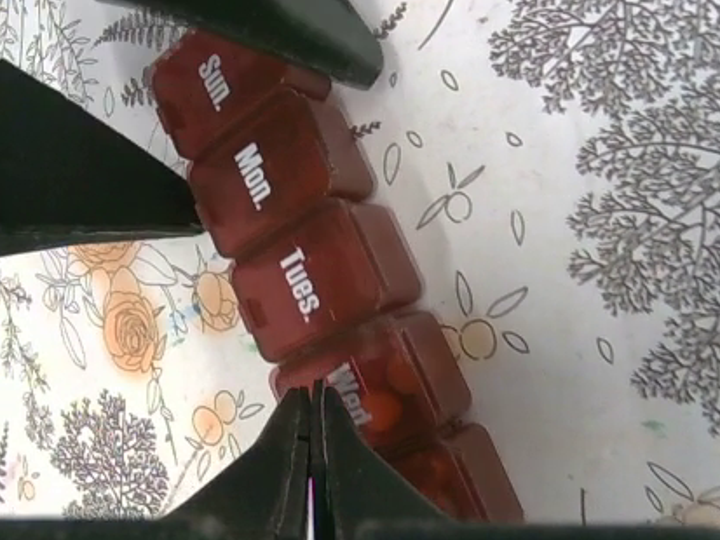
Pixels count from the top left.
Prompt: Who's farther from the camera here, pixel (196,351) or pixel (715,382)?
Response: My answer is pixel (196,351).

Prompt: how far apart pixel (196,351) and pixel (715,382)
A rough figure will do.
Response: Looks like 0.14 metres.

Prompt: Compute the norm of the vector from pixel (0,222) to pixel (686,303). A rough figure will do.
Response: About 0.14 metres, straight-line.

Prompt: How far back from the lens is pixel (598,387)? A rough figure will do.
Response: The camera is 0.15 metres from pixel (598,387).

